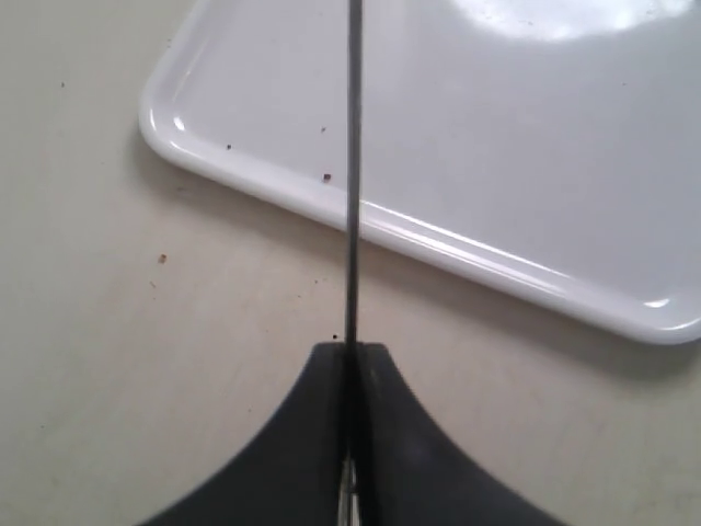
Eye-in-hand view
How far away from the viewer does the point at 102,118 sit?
0.258m or so.

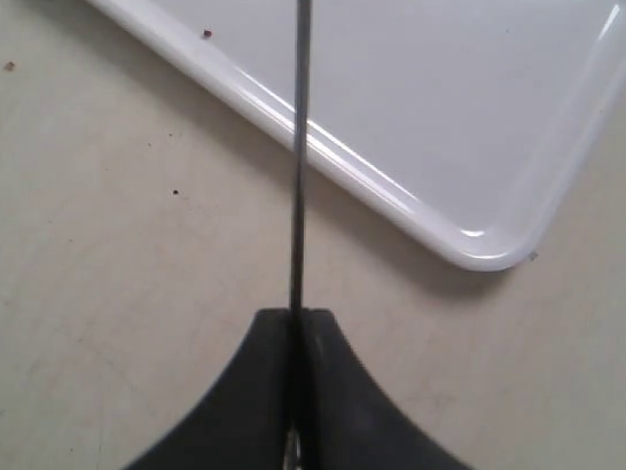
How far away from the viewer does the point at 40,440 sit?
0.202m or so.

